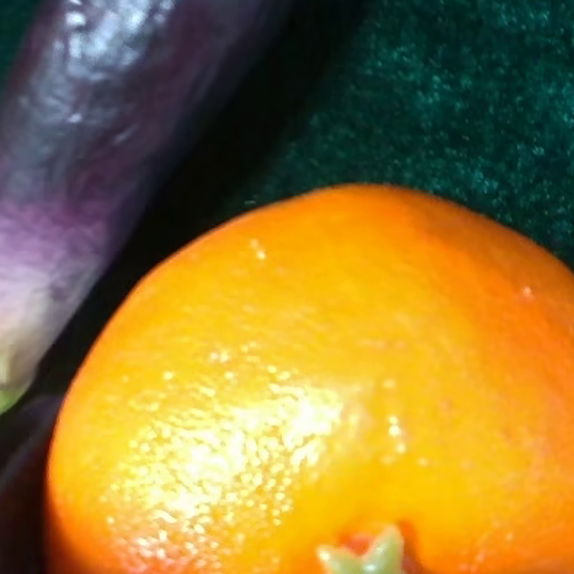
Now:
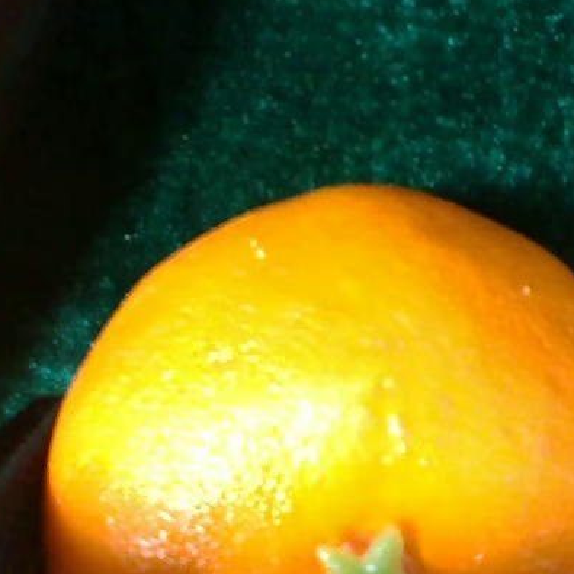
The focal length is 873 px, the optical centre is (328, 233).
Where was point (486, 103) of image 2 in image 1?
[475, 143]
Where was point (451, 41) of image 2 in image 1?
[459, 105]
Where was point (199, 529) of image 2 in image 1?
moved
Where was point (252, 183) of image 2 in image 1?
[329, 176]
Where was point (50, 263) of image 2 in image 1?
[194, 214]
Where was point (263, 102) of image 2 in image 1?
[343, 128]
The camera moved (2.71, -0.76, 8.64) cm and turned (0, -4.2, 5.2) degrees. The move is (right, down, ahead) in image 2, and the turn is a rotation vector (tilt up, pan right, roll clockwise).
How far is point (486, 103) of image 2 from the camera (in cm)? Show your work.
Match in image 1: (475, 143)
Lens distortion: small
With the camera's turn undone = (475, 143) rotated by (0, 4.2, -5.2) degrees = (533, 126)
Shift in x = 533 - 486 = 47 px
Pixels from centre = 533 - 328 = 205 px
Depth = (focal length · move right - pixels from centre · move ahead) / shift = (873 · 2.71 - 205 · 8.64) / 47 = (2365.83 - 1771.2) / 47 = 594.63 / 47 = 12.7 cm
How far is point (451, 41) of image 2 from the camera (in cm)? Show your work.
Match in image 1: (459, 105)
Lens distortion: small
With the camera's turn undone = (459, 105) rotated by (0, 4.2, -5.2) degrees = (513, 89)
Shift in x = 513 - 451 = 62 px
Pixels from centre = 513 - 328 = 185 px
Depth = (focal length · move right - pixels from centre · move ahead) / shift = (873 · 2.71 - 185 · 8.64) / 62 = (2365.83 - 1598.4) / 62 = 767.43 / 62 = 12.4 cm
